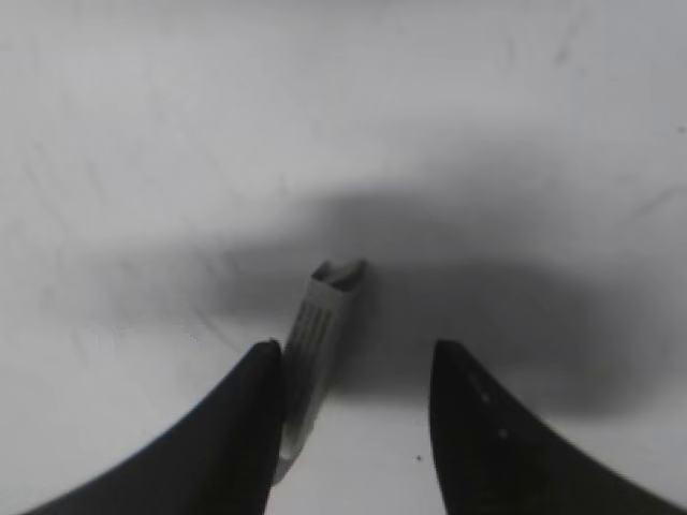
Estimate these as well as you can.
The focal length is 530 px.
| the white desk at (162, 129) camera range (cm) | 12 |
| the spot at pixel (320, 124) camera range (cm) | 12 |
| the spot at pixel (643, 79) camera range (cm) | 11 |
